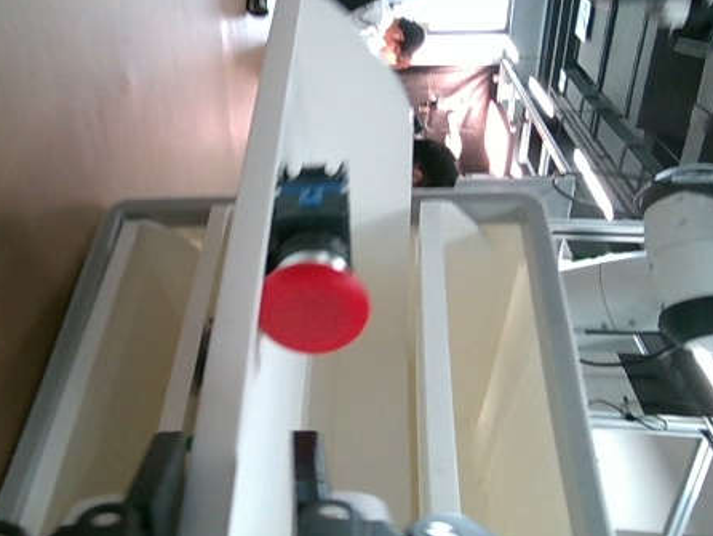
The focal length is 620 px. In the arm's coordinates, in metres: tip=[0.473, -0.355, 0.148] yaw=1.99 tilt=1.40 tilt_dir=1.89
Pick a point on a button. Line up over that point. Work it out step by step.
Button: pixel (315, 298)
Going straight down, the gripper lands: left of the image
Offset right in the image ≈ 0.038 m
Offset up in the image ≈ 0.036 m
Image right, in the arm's axes = (cos(yaw), sin(yaw)) = (cos(1.99), sin(1.99)) = (-0.407, 0.913)
Image up, in the arm's axes = (-sin(yaw), cos(yaw)) = (-0.913, -0.407)
Move = offset right × image right + offset up × image up = 0.038 × (-0.407, 0.913) + 0.036 × (-0.913, -0.407) = (-0.048, 0.020) m
Goal = tip + move = (0.473, -0.355) + (-0.048, 0.020) = (0.425, -0.335) m
Distance to move = √((-0.048)² + 0.020²) = 0.052 m
Already lined up (within 0.02 m)? 0.052 ≥ 0.02, so no
